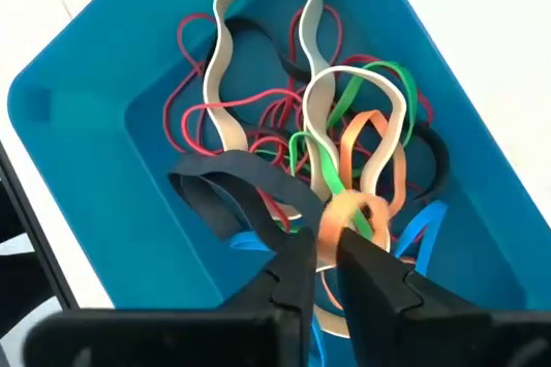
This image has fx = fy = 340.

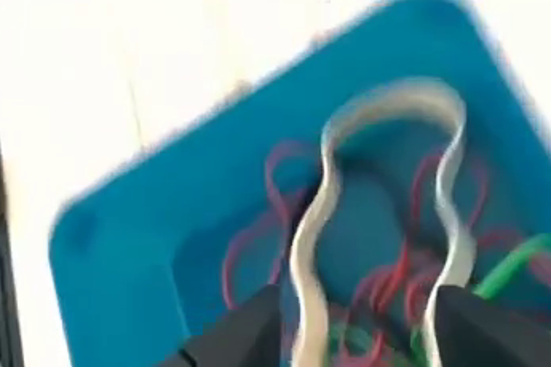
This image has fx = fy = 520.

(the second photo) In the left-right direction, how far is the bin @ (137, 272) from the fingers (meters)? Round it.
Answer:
left by 0.09 m
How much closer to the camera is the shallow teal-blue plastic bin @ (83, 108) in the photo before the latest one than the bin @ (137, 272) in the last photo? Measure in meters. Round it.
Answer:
0.04 m
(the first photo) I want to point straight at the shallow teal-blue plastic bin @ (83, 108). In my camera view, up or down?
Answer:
up
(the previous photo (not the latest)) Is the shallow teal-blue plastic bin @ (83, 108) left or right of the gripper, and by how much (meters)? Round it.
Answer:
left by 0.14 m
